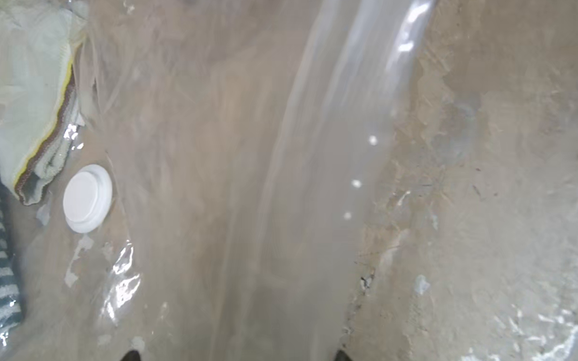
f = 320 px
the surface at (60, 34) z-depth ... 26.7 centimeters.
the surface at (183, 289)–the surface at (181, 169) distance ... 8.1 centimeters.
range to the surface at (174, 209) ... 22.4 centimeters.
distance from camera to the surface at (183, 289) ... 21.0 centimeters.
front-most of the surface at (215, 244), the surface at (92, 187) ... The surface at (215, 244).
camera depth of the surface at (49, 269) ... 25.7 centimeters.
